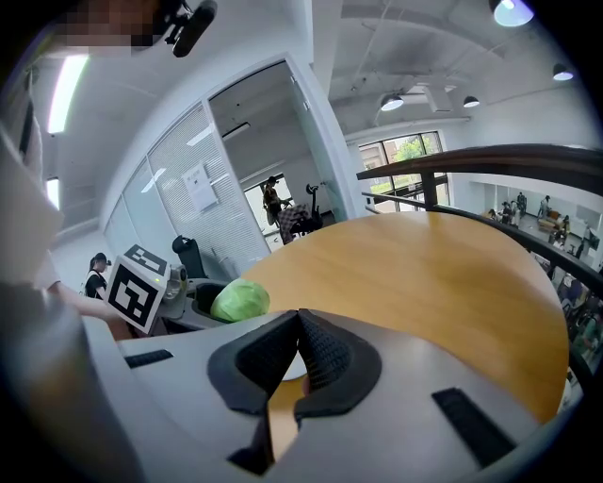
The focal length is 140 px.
Locate a cabbage and estimate the distance from the camera (centimetres). It may not be in the frame, in which case answer "unknown". Answer: x=241, y=300, 17 centimetres
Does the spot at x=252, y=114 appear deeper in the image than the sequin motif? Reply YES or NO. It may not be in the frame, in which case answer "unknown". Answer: unknown
